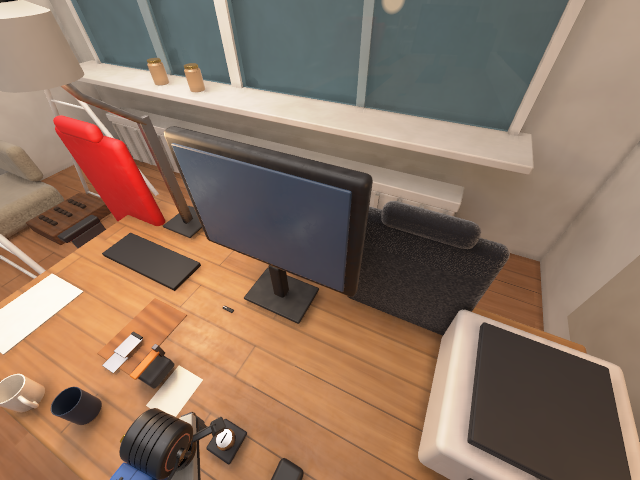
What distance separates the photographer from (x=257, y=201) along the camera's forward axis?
805 millimetres

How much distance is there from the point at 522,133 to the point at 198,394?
212.7 cm

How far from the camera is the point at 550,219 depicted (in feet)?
6.698

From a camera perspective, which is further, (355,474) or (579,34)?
(579,34)

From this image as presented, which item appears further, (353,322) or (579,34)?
(579,34)

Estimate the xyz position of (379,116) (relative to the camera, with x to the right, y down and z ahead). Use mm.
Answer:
(399, -827, 1919)

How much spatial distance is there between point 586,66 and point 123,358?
2.481 metres

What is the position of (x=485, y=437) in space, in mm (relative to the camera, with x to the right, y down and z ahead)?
(365, 436, 632)

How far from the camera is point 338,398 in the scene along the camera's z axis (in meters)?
0.918

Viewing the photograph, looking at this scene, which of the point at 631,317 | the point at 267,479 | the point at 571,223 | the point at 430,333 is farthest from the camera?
the point at 571,223

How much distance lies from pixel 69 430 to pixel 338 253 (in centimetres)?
97.2

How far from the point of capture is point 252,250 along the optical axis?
0.994 meters

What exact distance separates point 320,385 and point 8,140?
3933 millimetres

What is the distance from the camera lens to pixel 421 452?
76.3cm

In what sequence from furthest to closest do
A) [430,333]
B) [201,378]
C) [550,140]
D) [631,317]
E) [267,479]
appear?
1. [550,140]
2. [631,317]
3. [430,333]
4. [201,378]
5. [267,479]

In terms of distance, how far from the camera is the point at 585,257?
1.695 metres

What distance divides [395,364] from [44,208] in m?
3.375

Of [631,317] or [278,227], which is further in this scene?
[631,317]

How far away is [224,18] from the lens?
2.027 m

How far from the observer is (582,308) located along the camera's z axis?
1559mm

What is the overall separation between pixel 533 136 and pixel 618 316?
43.02 inches

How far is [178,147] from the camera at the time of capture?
80.5 centimetres

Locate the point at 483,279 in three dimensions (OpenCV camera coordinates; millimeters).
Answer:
(461, 111, 808)
